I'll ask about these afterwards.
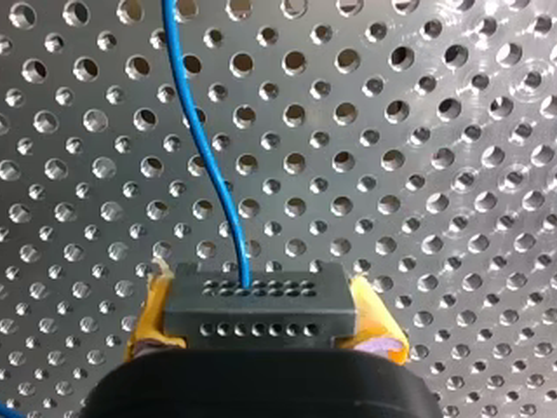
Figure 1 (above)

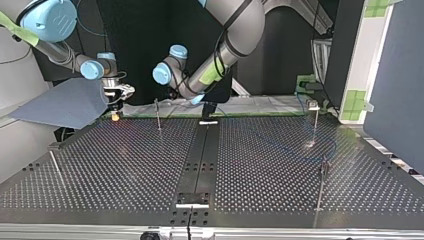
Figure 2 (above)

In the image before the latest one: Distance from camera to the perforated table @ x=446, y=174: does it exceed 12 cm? yep
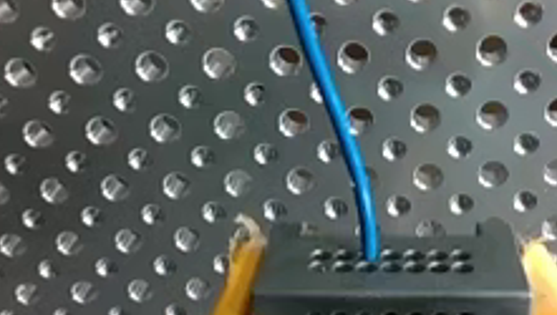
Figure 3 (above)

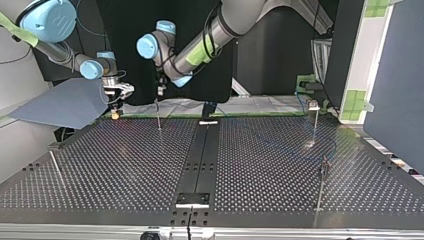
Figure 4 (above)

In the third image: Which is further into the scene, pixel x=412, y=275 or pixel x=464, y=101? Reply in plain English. Depth comparison of pixel x=412, y=275 and pixel x=464, y=101: the farther is pixel x=464, y=101.
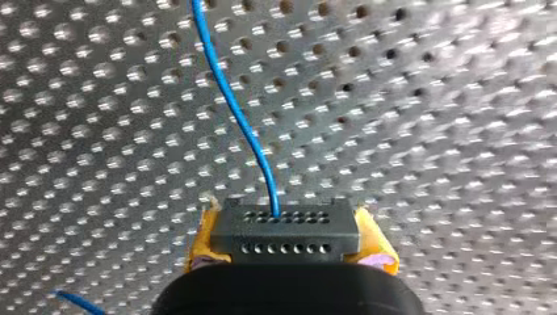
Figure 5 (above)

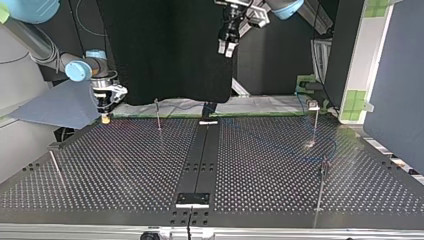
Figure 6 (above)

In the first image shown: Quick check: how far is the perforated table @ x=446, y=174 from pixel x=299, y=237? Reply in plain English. Straight-line distance, the perforated table @ x=446, y=174 to pixel x=299, y=237: 6.7 cm.
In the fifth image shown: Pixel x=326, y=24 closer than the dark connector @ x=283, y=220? nope
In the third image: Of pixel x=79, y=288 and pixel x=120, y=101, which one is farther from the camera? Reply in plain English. Of pixel x=120, y=101 and pixel x=79, y=288, the one with the larger depth is pixel x=79, y=288.
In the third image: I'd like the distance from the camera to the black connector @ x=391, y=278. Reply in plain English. The black connector @ x=391, y=278 appears at a camera distance of 11.2 cm.
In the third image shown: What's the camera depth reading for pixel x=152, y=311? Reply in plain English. The distance between the lens and pixel x=152, y=311 is 27.4 cm.
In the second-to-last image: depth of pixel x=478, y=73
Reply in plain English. In camera coordinates, pixel x=478, y=73 has a depth of 21.4 cm.
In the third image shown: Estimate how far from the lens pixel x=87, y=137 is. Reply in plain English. From where the picture was taken, pixel x=87, y=137 is about 24.6 cm away.
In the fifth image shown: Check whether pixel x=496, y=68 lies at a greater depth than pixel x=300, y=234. yep
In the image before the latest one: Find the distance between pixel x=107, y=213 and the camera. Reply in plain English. Pixel x=107, y=213 appears at a camera distance of 28.1 cm.
